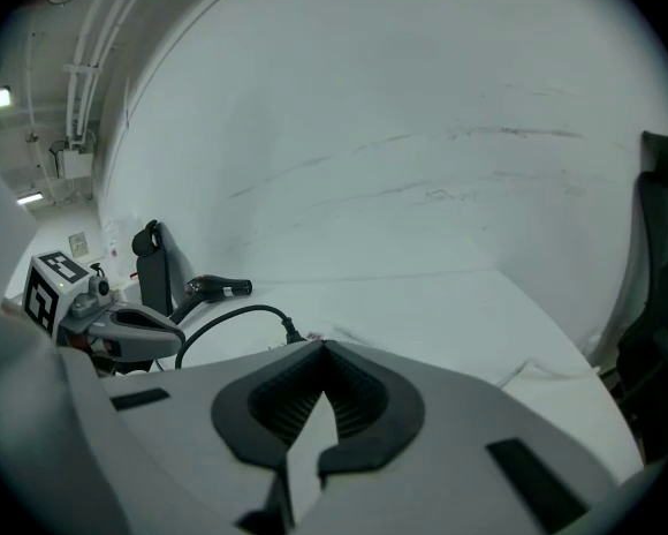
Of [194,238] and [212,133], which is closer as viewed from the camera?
[212,133]

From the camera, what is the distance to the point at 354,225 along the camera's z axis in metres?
0.40

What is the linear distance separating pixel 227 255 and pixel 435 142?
0.71 meters

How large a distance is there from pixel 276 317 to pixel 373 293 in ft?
0.69

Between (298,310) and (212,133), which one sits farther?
(212,133)

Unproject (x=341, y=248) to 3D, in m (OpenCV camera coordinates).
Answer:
(0.019, -0.047, 0.431)

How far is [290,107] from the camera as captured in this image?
0.33 metres

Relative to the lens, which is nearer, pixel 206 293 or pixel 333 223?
pixel 333 223

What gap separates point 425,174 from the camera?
0.31 metres

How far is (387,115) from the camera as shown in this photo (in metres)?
0.29

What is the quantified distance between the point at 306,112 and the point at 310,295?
0.45 meters

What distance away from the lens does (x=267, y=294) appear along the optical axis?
0.47 meters

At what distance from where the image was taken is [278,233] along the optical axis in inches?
18.68

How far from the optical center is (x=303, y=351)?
0.10 m

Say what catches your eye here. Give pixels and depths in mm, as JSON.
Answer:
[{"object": "plug", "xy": [293, 337], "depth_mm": 204}, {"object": "hair dryer", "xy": [218, 288], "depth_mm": 460}]

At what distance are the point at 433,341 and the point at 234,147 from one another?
67.3 cm

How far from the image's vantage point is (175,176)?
0.55 m

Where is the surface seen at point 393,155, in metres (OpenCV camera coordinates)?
(0.127, -0.236, 0.318)
